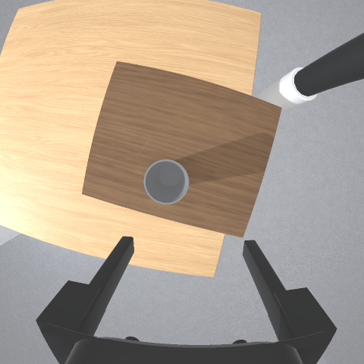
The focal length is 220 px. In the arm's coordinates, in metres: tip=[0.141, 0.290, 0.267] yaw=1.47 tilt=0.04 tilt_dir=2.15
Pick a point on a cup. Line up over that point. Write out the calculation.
Cup: pixel (166, 181)
Going straight down, the gripper lands at: (185, 192)
Gap right in the image ≈ -0.043 m
Gap up in the image ≈ 0.003 m
Image right, in the arm's axes = (cos(yaw), sin(yaw)) = (cos(1.47), sin(1.47)) = (0.101, 0.995)
Image up, in the arm's axes = (-sin(yaw), cos(yaw)) = (-0.995, 0.101)
Move = gap right × image right + gap up × image up = -0.043 × (0.101, 0.995) + 0.003 × (-0.995, 0.101) = (-0.007, -0.042) m
New position = tip + move = (0.141, 0.290) + (-0.007, -0.042) = (0.134, 0.248) m
Distance to move = √((-0.007)² + (-0.042)²) = 0.043 m
Lined up before moving (within 0.02 m)? 0.043 ≥ 0.02, so no
